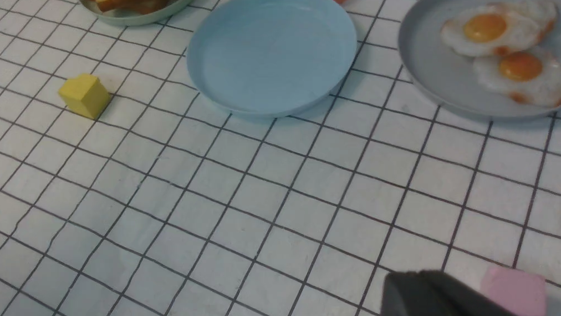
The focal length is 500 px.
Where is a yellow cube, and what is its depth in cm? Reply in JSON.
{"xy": [84, 94], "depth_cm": 55.0}
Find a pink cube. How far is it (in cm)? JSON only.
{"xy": [515, 287], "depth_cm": 36.1}
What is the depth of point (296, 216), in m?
0.46
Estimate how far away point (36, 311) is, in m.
0.47
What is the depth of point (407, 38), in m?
0.53
